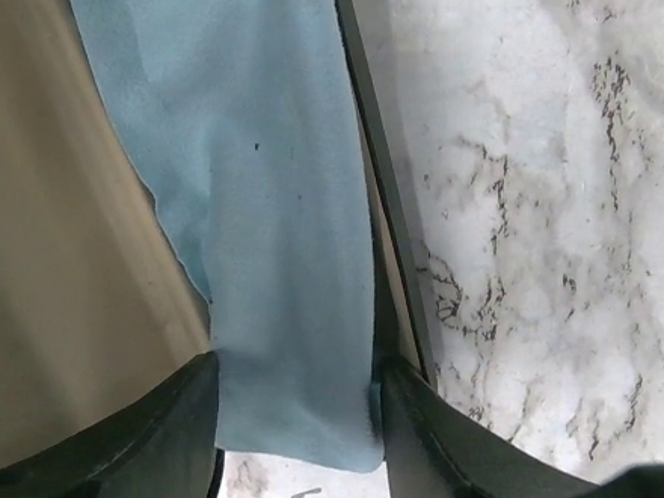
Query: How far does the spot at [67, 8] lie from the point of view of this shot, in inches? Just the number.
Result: 5.1
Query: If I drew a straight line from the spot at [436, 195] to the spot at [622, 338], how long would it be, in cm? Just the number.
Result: 5.7
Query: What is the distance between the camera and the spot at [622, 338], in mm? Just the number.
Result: 140
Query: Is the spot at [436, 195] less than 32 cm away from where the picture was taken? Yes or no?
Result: yes
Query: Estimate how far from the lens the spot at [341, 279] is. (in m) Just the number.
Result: 0.128
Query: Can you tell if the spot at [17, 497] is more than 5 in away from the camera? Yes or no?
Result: no
